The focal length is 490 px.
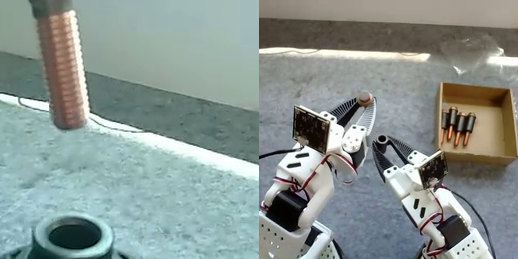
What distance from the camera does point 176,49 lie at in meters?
0.534

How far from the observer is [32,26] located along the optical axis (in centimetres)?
64.4

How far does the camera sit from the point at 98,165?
0.411 m

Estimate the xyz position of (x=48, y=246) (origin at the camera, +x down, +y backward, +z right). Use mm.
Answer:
(26, -107, -18)

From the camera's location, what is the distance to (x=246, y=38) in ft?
1.593

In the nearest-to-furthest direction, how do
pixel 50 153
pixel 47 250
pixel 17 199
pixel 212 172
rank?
pixel 47 250
pixel 17 199
pixel 212 172
pixel 50 153

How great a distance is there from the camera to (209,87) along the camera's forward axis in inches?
20.78

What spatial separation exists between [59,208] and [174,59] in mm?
249

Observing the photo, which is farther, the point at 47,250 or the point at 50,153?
the point at 50,153

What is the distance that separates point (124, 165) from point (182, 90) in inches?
6.58

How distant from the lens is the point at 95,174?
398mm

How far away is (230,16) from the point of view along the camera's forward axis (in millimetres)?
488

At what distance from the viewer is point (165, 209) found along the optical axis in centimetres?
35.8

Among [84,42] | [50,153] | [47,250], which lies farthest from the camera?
[84,42]

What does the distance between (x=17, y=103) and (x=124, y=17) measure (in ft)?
0.499

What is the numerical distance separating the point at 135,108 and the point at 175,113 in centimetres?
4.3

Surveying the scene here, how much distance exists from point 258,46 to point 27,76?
26.9 centimetres

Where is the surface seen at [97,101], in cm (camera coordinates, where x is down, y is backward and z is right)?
(-3.0, -52.8, -3.4)

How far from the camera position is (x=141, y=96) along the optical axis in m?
0.538

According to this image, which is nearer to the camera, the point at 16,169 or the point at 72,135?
the point at 16,169

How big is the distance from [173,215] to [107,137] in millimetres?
129

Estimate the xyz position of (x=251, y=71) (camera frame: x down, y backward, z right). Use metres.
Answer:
(-0.056, -0.496, 0.119)

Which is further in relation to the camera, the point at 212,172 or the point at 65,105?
the point at 212,172
